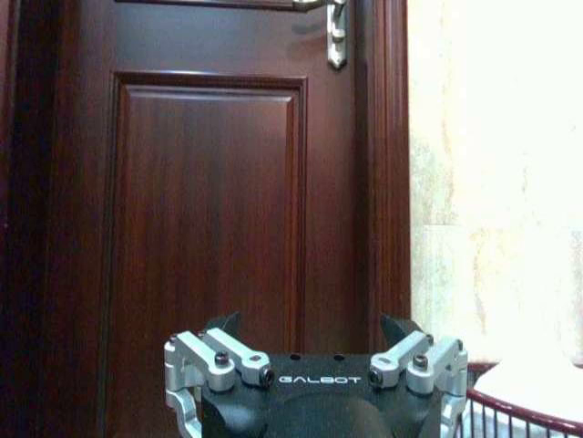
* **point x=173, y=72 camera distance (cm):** 65
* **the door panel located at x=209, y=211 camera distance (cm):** 64
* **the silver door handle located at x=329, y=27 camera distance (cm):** 67
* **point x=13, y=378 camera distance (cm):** 54
